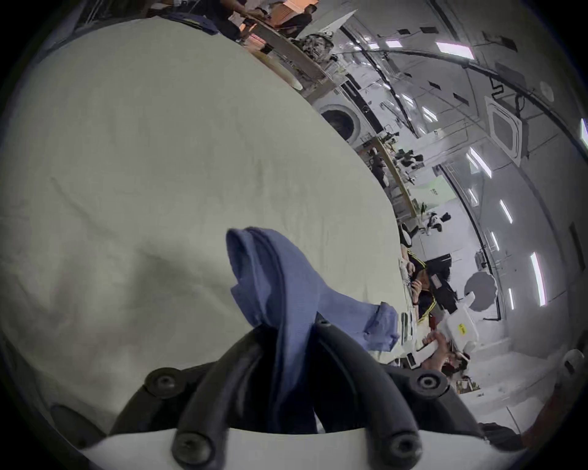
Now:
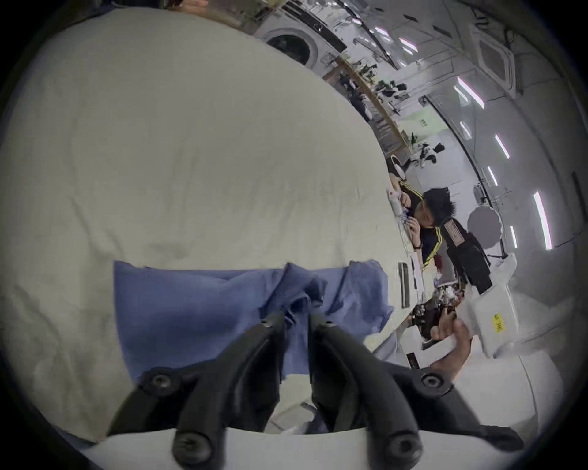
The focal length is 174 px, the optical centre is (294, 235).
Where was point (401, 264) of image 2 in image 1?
[403, 314]
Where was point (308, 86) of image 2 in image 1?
[356, 172]
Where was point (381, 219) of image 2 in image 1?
[393, 280]
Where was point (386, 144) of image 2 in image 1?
[397, 210]
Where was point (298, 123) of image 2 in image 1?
[355, 210]
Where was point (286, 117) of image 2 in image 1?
[350, 205]
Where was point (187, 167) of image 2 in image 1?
[322, 237]
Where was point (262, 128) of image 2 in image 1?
[343, 215]
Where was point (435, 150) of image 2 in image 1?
[441, 219]
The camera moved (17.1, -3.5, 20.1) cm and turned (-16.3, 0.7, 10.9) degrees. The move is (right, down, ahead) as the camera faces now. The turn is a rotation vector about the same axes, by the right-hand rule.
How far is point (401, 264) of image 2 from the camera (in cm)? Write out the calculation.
In image 1: (403, 314)
Lens distortion: too large to triangulate
Estimated depth ~ 54.0 cm
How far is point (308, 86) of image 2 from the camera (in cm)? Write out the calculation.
In image 1: (356, 172)
Lens distortion: too large to triangulate
Estimated depth ~ 50.2 cm
